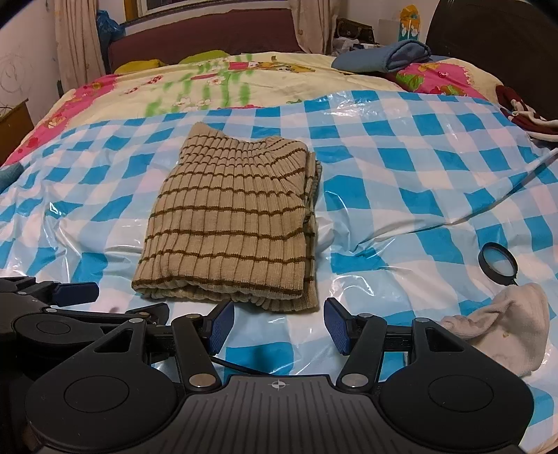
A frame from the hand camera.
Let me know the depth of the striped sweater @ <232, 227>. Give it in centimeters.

23.4 centimeters

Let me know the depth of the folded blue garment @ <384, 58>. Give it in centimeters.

59.2 centimeters

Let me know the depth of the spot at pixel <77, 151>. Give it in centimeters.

42.7 centimeters

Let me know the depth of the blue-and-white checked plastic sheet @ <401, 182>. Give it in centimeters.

33.9 centimeters

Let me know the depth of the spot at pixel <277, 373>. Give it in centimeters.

18.2 centimeters

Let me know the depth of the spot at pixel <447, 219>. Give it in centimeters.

28.9 centimeters

